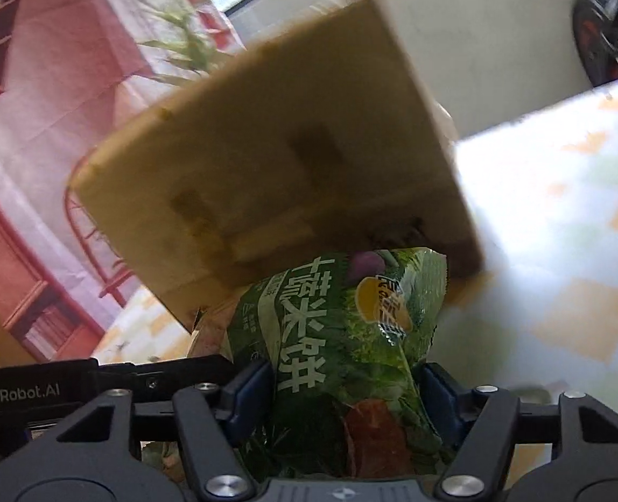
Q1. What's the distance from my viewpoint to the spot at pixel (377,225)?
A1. Around 27.2 cm.

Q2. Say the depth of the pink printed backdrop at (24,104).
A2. Around 89.2 cm.

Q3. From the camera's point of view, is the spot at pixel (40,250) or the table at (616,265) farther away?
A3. The spot at pixel (40,250).

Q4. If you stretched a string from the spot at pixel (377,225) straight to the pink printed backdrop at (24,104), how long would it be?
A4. Around 114.7 cm.

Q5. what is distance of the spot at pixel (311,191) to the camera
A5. Around 26.8 cm.

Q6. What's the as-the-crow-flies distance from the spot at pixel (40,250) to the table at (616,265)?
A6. Around 119.8 cm.

